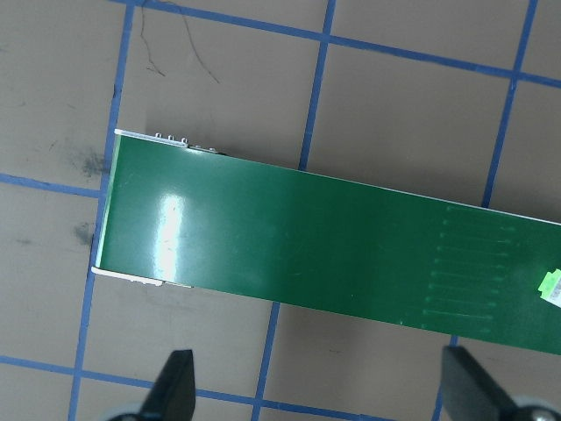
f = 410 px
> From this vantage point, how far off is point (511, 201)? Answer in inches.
Approximately 20.6 inches
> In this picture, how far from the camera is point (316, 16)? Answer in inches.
Approximately 19.6 inches
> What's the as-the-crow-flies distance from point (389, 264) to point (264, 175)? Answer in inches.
Approximately 6.7 inches
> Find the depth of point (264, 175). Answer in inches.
Approximately 17.4 inches
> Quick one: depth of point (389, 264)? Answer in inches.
Approximately 17.8 inches
